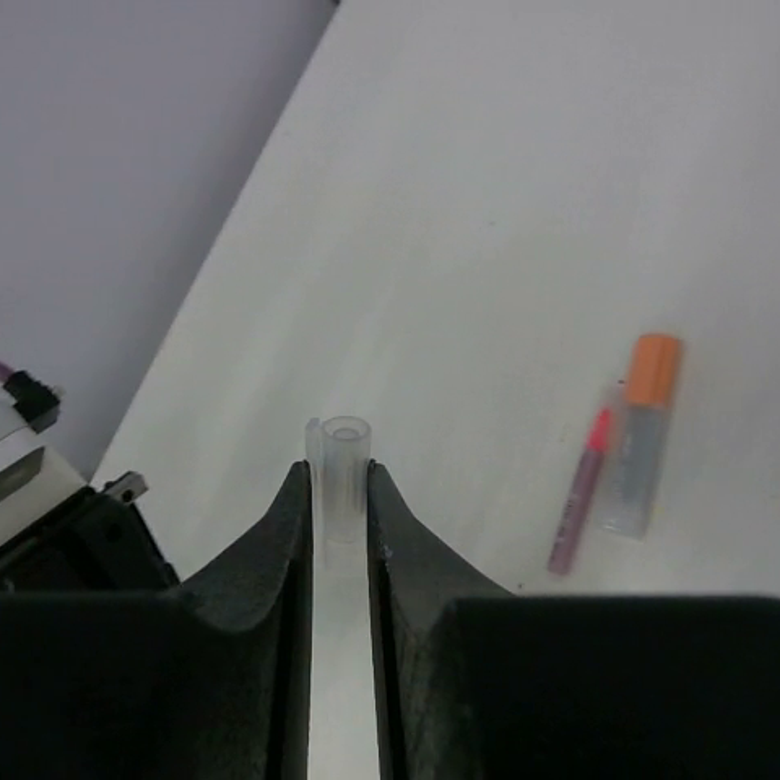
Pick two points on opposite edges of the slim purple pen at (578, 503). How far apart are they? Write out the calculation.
Real size: about 10.0 cm
Opposite edges: (557, 572), (607, 409)
Apparent size = sqrt((607 - 557)^2 + (572 - 409)^2) = 170 px
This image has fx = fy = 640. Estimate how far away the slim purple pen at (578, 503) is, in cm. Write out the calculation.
Depth = focal length * real size / apparent size = 640 * 10.0 / 170 = 37.6 cm
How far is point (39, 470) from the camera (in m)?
0.25
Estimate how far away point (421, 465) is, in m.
0.46
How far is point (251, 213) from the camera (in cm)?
73.7
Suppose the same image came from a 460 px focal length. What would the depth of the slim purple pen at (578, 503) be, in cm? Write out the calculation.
Depth = focal length * real size / apparent size = 460 * 10.0 / 170 = 27.1 cm
